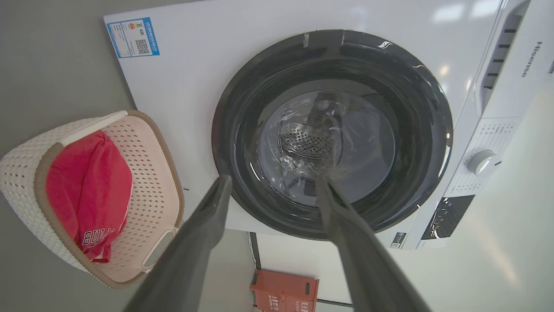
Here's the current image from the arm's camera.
Which side of the frame should the arm head for if it wants to avoid the white washer at [478, 41]: left or right? Answer: left
Which half of the photo would a careless crop have to discard to lose the laundry basket at [154, 213], right or left? Answer: left
To push the laundry basket at [154, 213] off the nearer of the photo's left and right edges, which side of it do I poke, right or left? Answer: right
Of right or left, which half of the picture lacks the white washer at [478, 41]? Answer: left
